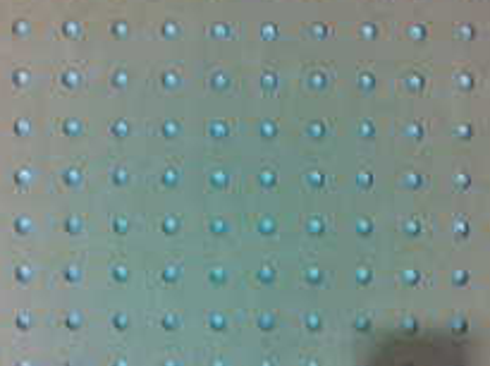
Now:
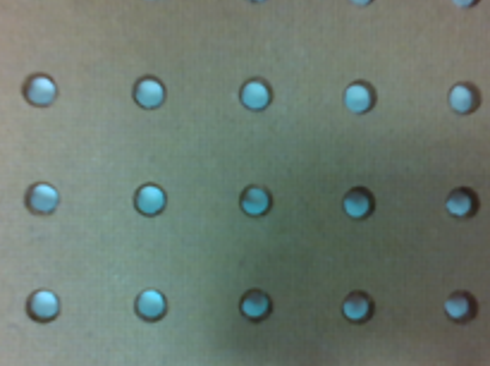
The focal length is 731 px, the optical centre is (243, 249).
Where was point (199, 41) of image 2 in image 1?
[337, 253]
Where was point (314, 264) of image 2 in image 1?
[389, 353]
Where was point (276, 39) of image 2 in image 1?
[372, 251]
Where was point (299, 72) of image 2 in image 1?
[383, 266]
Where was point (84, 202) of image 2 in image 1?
[285, 324]
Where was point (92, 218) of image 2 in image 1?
[288, 332]
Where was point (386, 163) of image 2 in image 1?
[423, 307]
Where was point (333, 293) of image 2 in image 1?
out of view
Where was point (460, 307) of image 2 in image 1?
out of view
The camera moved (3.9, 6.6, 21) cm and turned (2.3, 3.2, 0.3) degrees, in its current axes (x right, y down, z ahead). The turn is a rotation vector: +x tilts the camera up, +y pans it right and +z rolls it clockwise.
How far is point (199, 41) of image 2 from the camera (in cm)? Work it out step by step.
Match in image 1: (337, 253)
Lens distortion: small
Corrected for the turn = (337, 253) rotated by (-2.3, -3.2, -0.3) degrees = (296, 282)
Shift in y = 282 − 41 = 241 px
Pixels from centre = 282 − 249 = 33 px
Depth = (focal length × move down − pixels from centre × move ahead) / shift = (731 × 6.6 − 33 × 21) / 241 = (4824.6 − 693) / 241 = 4131.6 / 241 = 17.1 cm
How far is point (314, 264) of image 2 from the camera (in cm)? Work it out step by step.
Match in image 1: (389, 353)
Lens distortion: small
Corrected for the turn = (389, 353) rotated by (-2.3, -3.2, -0.3) degrees = (348, 381)
Shift in y = 381 − 264 = 117 px
Pixels from centre = 381 − 249 = 132 px
Depth = (focal length × move down − pixels from centre × move ahead) / shift = (731 × 6.6 − 132 × 21) / 117 = (4824.6 − 2772) / 117 = 2052.6 / 117 = 17.5 cm
